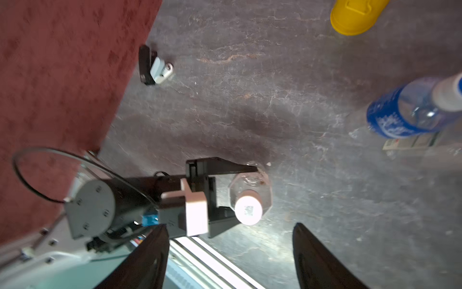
From the hand's current position, the bottle located at 403,118 is to the right.
Viewed through the wrist-mounted camera, the bottle located at 403,118 is displaced vertically from the gripper's boresight by 0.024 metres up.
Moving straight along its axis, the tool tip reaches the level of the yellow pencil cup located at 355,15 after 0.323 metres.
